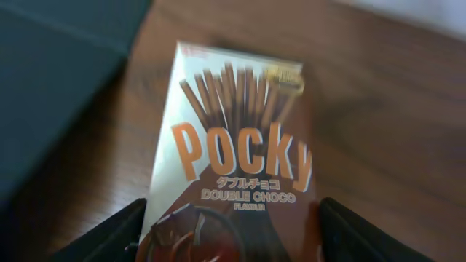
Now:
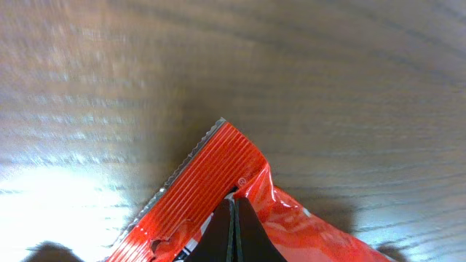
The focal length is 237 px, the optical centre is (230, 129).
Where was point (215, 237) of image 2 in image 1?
on the gripper
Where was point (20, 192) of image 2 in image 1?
out of view
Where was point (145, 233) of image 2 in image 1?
out of view
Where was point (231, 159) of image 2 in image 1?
out of view
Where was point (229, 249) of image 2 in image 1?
on the gripper
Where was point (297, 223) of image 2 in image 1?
out of view
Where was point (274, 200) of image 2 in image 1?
out of view
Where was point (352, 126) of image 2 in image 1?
out of view
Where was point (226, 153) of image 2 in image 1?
out of view
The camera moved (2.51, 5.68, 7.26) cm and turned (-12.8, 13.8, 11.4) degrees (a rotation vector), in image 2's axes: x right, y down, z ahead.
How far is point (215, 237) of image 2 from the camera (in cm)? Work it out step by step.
In image 1: it moves with the camera, so can't triangulate
Depth by eye ≈ 6.5 cm
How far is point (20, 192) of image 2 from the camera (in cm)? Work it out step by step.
In image 1: out of view, so can't triangulate
Depth by eye ≈ 9.1 cm
